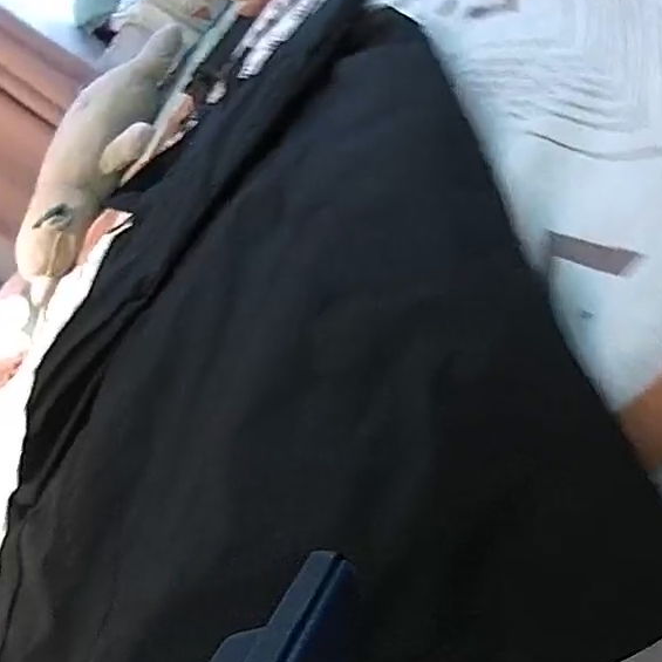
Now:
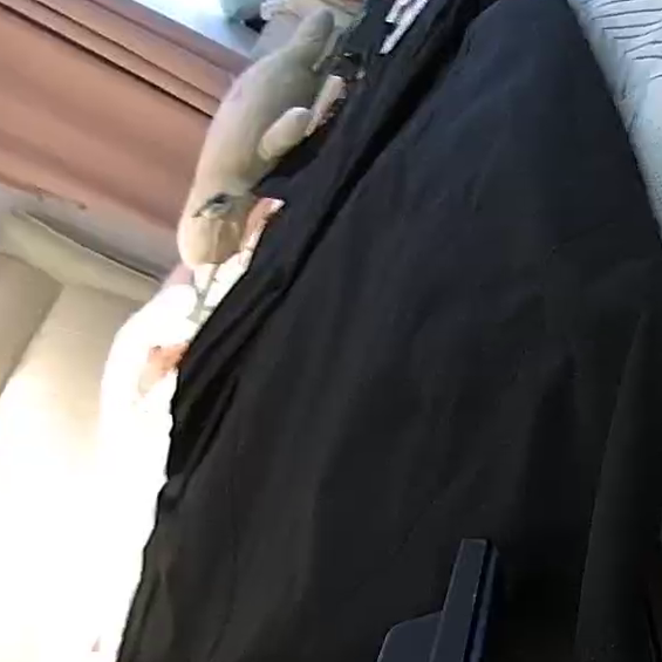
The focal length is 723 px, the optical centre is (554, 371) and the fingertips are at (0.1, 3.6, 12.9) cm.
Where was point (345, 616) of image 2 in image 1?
[254, 590]
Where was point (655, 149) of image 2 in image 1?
[513, 189]
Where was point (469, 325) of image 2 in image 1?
[367, 318]
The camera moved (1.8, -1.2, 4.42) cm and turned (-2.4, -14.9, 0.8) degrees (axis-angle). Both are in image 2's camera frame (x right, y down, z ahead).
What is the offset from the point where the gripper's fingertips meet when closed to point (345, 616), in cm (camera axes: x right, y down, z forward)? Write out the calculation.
In image 1: (254, 590)
Lens distortion: too large to triangulate
Depth by eye ≈ 15.4 cm
Right of the camera ≈ -4.8 cm
Down from the camera ≈ 5.6 cm
Offset = (right, down, depth) - fingertips = (-4.8, 5.6, 15.4) - (0.1, 3.6, 12.9) = (-4.9, 2.0, 2.5) cm
Is that point where the fingertips would close? no
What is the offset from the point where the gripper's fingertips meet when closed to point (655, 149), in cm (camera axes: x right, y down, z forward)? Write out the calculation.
In image 1: (513, 189)
Lens distortion: too large to triangulate
Depth by eye ≈ 15.4 cm
Right of the camera ≈ 2.2 cm
Down from the camera ≈ -4.9 cm
Offset = (right, down, depth) - fingertips = (2.2, -4.9, 15.4) - (0.1, 3.6, 12.9) = (2.1, -8.5, 2.5) cm
Is that point where the fingertips would close? no
